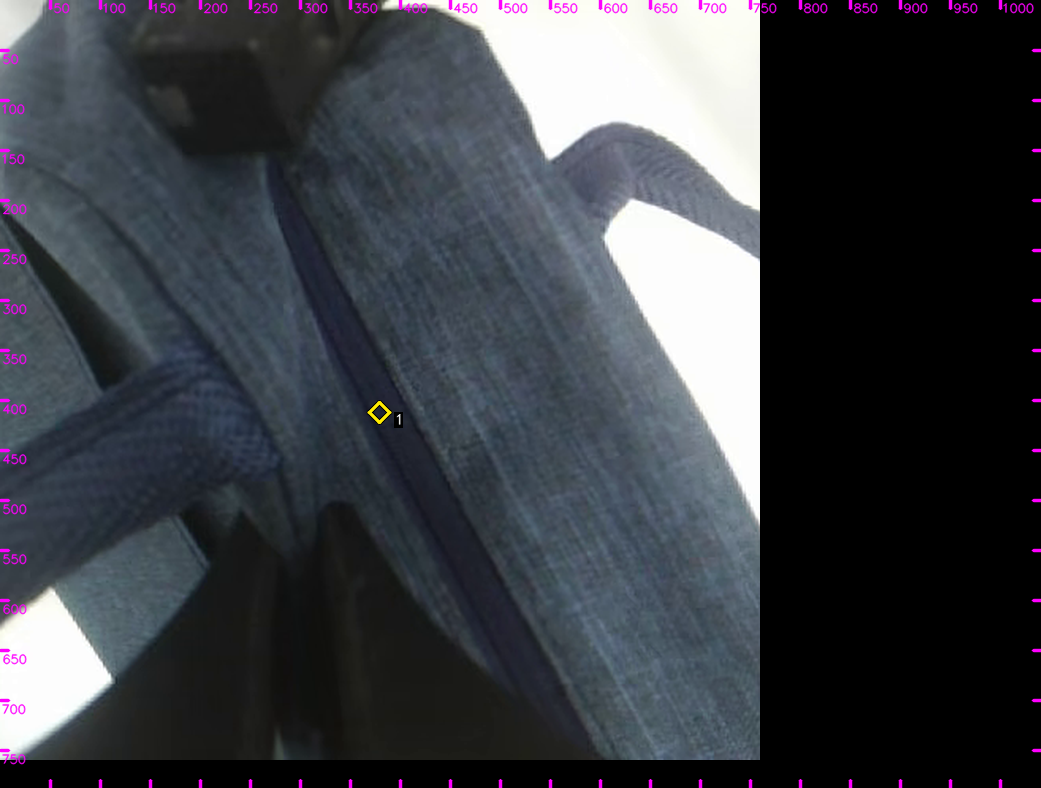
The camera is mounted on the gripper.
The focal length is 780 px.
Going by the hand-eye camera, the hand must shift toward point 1 up.
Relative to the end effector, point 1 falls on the right.
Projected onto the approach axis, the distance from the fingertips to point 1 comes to 11 mm.
